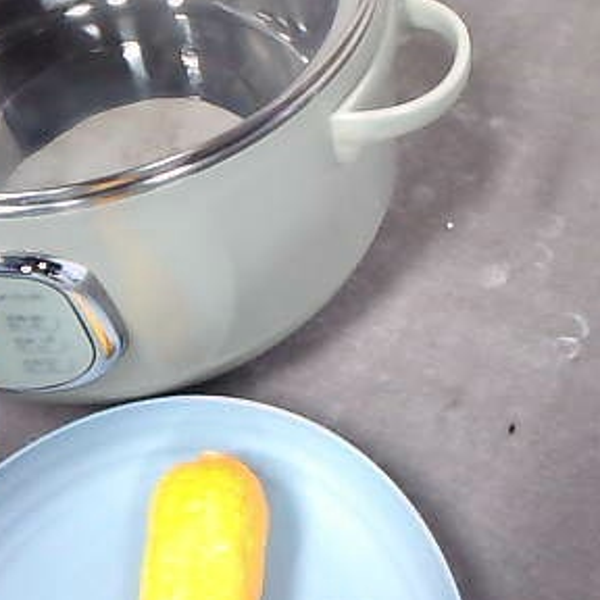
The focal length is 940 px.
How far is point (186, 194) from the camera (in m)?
0.29
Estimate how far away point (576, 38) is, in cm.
50.6
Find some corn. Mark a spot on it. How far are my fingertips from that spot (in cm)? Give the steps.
Where the fingertips would meet: at (321, 374), depth ≈ 13.4 cm
Corn: at (203, 582), depth ≈ 30.7 cm
Forward = object depth − fingertip depth = 30.7 − 13.4 = 17.3 cm
Right of the fingertips ≈ -3.9 cm
Down from the fingertips ≈ 10.1 cm
Distance = √(forward² + right² + down²) = √(17.3² + (-3.9)² + 10.1²) = 20.4 cm
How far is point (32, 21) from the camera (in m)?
0.45
